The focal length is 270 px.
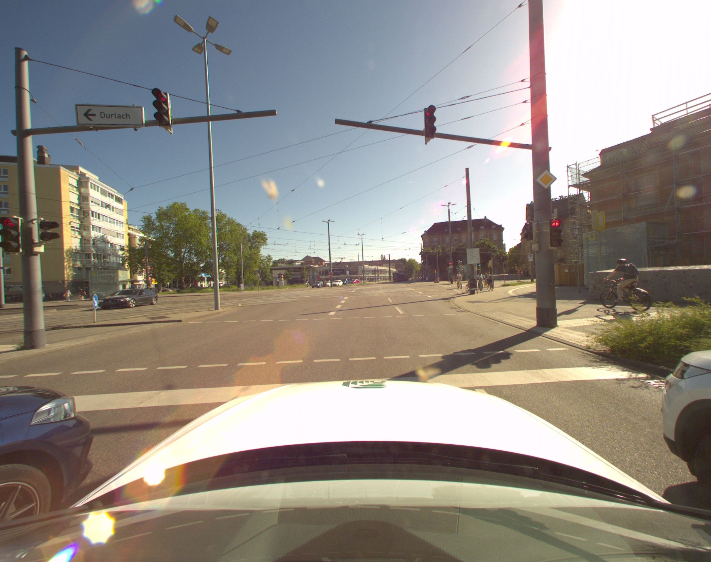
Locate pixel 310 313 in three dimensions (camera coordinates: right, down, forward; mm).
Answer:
(-2444, 1639, 12972)

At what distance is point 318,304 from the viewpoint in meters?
17.3

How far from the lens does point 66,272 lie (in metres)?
46.3

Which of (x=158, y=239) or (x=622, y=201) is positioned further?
(x=158, y=239)

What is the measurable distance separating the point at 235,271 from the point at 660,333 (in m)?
81.0

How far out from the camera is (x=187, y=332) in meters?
8.33

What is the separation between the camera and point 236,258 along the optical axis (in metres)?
65.6

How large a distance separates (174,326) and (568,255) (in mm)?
37841

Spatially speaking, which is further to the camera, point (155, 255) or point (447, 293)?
point (155, 255)

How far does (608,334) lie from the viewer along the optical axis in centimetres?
518

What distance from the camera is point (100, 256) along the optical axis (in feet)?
176

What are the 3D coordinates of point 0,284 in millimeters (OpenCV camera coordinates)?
(-59193, 884, 43750)

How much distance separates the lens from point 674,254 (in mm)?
21869

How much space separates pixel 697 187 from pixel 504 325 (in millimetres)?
26185

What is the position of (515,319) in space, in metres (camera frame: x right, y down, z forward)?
(5.48, 1.39, 9.42)

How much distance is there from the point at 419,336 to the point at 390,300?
12.0 metres

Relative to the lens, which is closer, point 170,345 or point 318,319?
point 170,345

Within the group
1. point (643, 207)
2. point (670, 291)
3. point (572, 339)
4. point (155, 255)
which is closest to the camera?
point (572, 339)

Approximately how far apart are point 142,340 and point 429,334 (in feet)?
25.9

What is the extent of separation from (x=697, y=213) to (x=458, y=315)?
2516 centimetres

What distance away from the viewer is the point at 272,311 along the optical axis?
46.0ft

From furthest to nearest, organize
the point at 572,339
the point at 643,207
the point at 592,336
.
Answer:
the point at 643,207, the point at 572,339, the point at 592,336

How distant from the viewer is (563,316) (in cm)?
922
